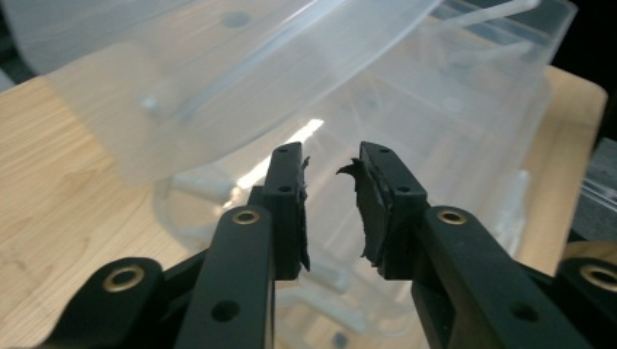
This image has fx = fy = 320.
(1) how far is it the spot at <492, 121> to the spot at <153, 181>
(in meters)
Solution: 0.404 m.
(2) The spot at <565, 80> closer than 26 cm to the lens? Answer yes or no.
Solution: No.
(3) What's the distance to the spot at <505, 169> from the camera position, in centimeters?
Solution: 35.5 cm.
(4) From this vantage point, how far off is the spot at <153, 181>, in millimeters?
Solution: 319 mm.
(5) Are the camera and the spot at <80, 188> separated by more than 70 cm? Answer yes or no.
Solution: No.
